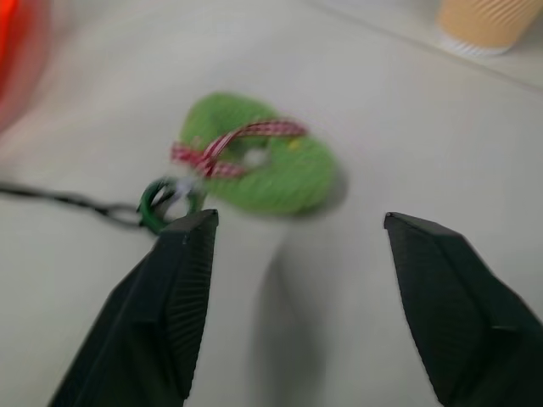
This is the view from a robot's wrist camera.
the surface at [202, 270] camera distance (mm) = 82
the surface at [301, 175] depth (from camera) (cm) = 14
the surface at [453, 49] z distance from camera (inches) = 9
